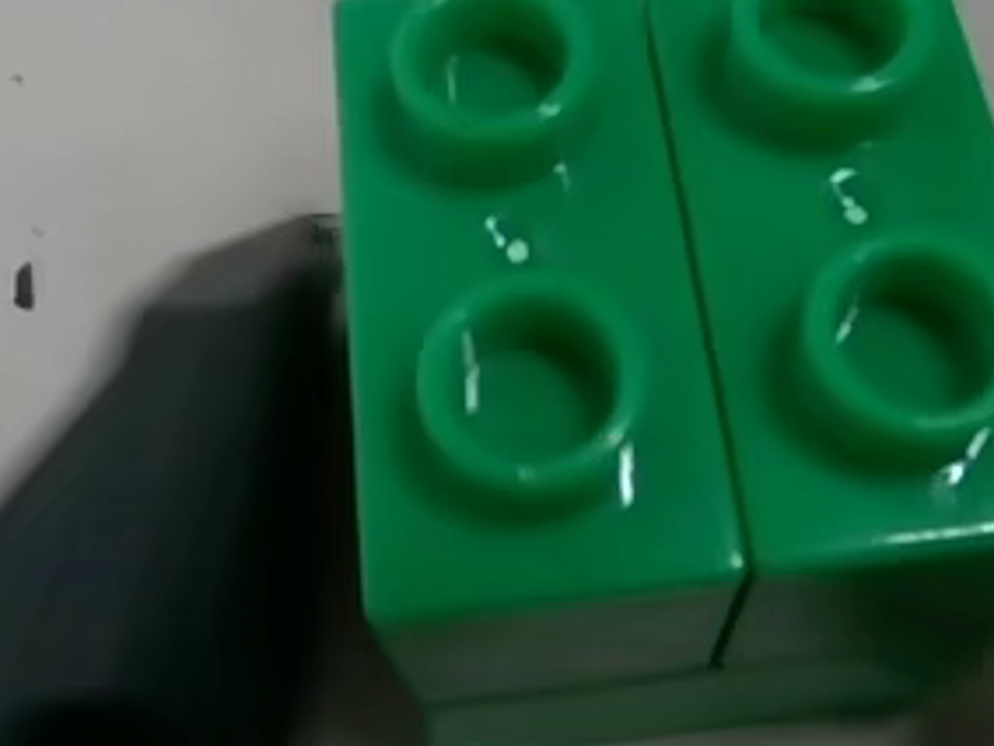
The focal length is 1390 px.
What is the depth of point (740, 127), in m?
0.079
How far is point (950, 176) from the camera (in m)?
0.077
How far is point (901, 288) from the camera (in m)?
0.073
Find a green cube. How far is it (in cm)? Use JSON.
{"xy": [547, 513], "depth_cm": 6.7}
